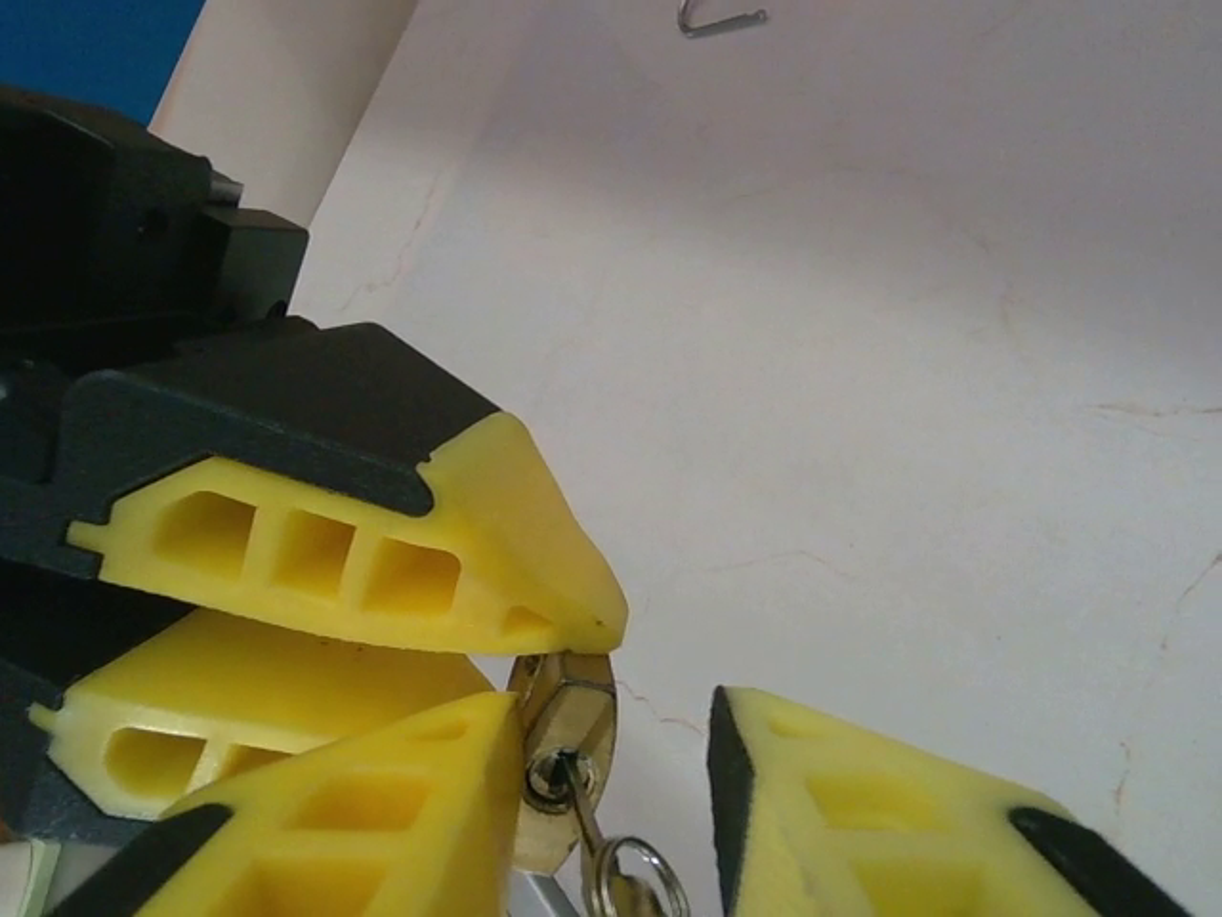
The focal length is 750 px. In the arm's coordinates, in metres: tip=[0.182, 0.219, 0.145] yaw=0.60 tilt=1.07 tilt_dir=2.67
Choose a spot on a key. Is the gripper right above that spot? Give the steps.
Key: pixel (587, 828)
Spot straight below the gripper: (617, 726)
Gap right in the image ≈ -0.004 m
Gap up in the image ≈ -0.012 m
Image right, in the arm's axes = (cos(yaw), sin(yaw)) = (cos(0.60), sin(0.60)) = (0.825, 0.565)
Image up, in the arm's axes = (-sin(yaw), cos(yaw)) = (-0.565, 0.825)
Move = gap right × image right + gap up × image up = -0.004 × (0.825, 0.565) + (-0.012) × (-0.565, 0.825) = (0.003, -0.012) m
New position = tip + move = (0.182, 0.219) + (0.003, -0.012) = (0.185, 0.207) m
Distance to move = √(0.003² + (-0.012)²) = 0.012 m
Lined up (within 0.02 m)? 0.012 < 0.02, so yes
